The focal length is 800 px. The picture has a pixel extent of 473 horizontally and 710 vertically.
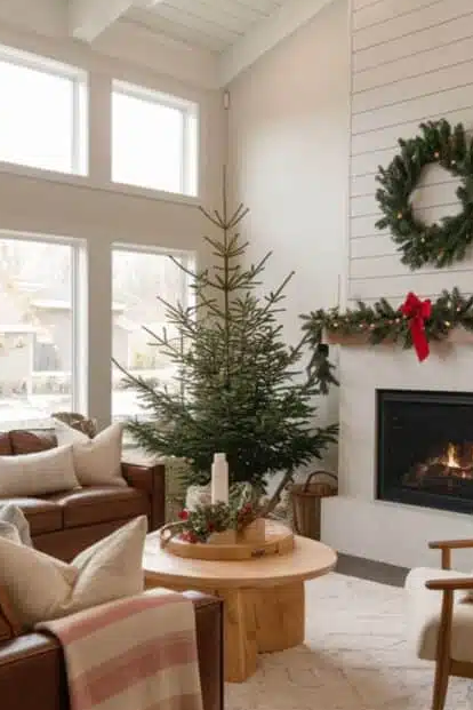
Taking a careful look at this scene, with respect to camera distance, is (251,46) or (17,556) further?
(251,46)

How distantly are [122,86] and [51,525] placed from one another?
12.9 ft

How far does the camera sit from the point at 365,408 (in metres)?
5.85

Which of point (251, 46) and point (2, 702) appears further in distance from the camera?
point (251, 46)

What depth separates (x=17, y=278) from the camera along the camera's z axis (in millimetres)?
6326

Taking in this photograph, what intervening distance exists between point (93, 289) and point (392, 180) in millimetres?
2611

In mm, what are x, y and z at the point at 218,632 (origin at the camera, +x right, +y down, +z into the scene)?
(-58, 911, 2603)

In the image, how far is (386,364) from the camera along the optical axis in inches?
225

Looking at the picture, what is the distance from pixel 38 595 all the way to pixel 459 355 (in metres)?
3.72

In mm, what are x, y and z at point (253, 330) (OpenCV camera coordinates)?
(123, -176, 5948)

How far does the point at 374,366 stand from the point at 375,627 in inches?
84.7

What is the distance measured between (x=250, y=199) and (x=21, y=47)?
2351mm

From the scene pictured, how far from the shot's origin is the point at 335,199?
6.71 meters

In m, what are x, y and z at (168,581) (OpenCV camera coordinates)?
(-0.29, 0.97, 3.40)

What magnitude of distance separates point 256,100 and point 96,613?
237 inches

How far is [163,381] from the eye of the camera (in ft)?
23.8

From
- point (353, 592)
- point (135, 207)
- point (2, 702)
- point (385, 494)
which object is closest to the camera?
point (2, 702)

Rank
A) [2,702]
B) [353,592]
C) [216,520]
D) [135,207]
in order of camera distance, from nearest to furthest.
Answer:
[2,702], [216,520], [353,592], [135,207]

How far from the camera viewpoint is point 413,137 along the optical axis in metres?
5.62

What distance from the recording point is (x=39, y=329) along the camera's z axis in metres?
6.47

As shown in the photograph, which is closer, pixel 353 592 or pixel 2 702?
pixel 2 702

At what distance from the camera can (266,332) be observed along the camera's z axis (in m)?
6.25

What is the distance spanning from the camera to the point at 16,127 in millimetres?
6309
